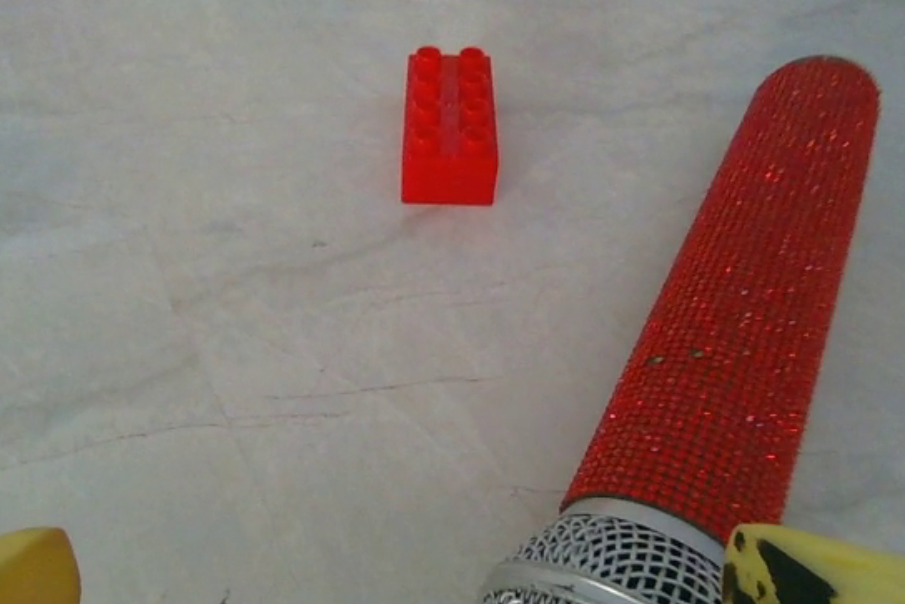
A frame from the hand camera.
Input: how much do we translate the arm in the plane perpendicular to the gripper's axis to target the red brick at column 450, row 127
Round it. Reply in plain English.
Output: Lining up the fingers on the red brick at column 450, row 127 means moving them 2 cm to the right and 3 cm up.
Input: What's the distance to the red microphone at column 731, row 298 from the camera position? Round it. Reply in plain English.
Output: Looking through the camera, the red microphone at column 731, row 298 is about 16 cm away.
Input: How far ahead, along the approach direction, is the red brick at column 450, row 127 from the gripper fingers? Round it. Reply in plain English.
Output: The approach-axis offset between the TCP and the red brick at column 450, row 127 is 16 cm.
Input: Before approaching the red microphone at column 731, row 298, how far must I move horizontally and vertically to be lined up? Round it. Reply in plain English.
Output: To center the red microphone at column 731, row 298 on the tool axis, the gripper moves 8 cm to the right and 1 cm up.
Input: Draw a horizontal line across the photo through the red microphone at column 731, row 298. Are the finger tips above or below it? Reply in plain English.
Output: In the photo, the finger tips are below the red microphone at column 731, row 298.
